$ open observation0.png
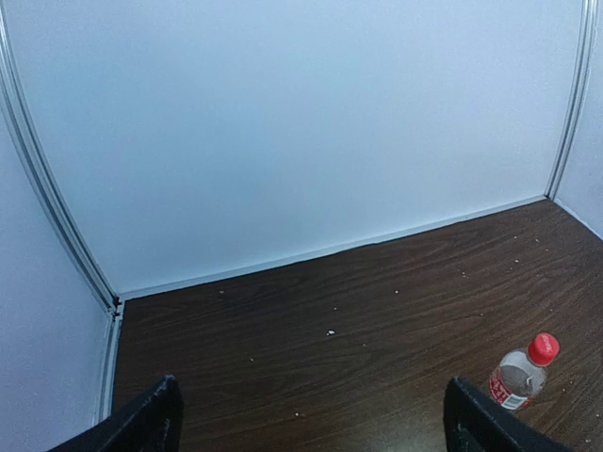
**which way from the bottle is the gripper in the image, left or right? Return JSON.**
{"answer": "left"}

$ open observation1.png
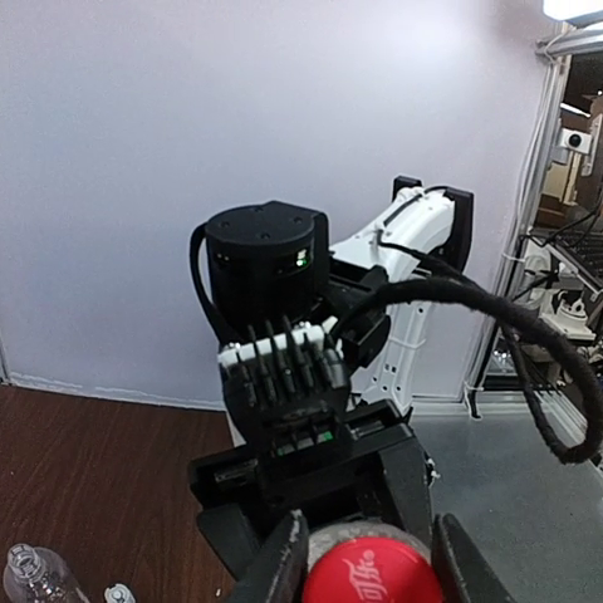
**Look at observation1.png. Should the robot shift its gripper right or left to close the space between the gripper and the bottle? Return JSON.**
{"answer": "left"}

